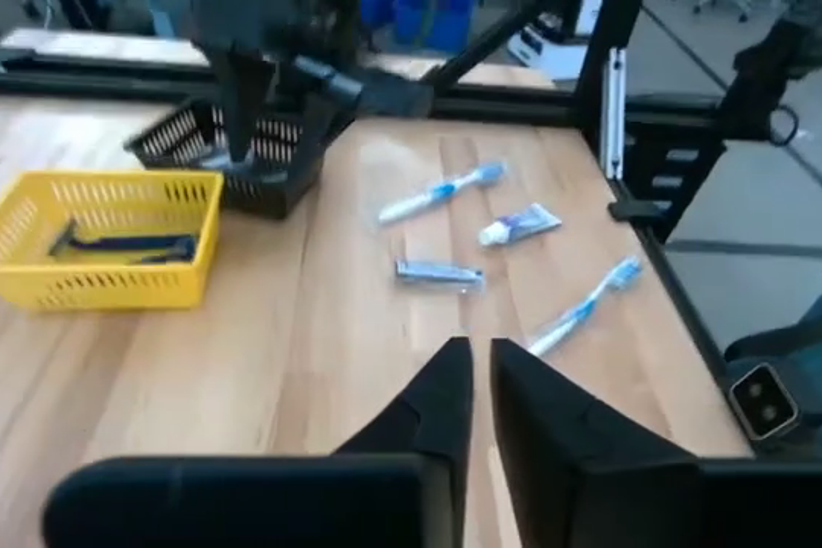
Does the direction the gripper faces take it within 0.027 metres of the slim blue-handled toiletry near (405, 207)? no
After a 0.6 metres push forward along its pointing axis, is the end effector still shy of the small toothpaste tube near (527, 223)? no
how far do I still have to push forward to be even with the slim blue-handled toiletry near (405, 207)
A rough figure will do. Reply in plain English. Measured along the approach axis, the fingertips are short of the slim blue-handled toiletry near (405, 207) by 0.38 metres.
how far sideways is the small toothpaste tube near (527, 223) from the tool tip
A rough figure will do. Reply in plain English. The left-right offset of the small toothpaste tube near (527, 223) with respect to the end effector is 0.08 metres to the right.
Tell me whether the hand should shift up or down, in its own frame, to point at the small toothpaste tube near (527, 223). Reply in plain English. In the gripper frame, the vertical direction toward the small toothpaste tube near (527, 223) is down.
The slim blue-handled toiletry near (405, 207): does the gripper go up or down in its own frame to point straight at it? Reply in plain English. In the gripper frame, the vertical direction toward the slim blue-handled toiletry near (405, 207) is down.
